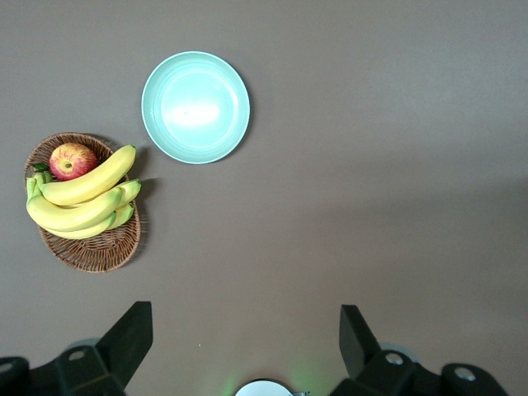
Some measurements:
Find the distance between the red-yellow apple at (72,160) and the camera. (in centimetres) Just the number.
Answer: 55.9
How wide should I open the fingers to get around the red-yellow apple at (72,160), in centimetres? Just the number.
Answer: 7.7
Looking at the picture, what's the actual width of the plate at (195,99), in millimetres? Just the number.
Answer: 197
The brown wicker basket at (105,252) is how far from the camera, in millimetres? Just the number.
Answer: 658
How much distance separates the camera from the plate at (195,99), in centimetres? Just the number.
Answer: 59.5
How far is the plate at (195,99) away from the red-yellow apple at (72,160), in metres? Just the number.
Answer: 0.243
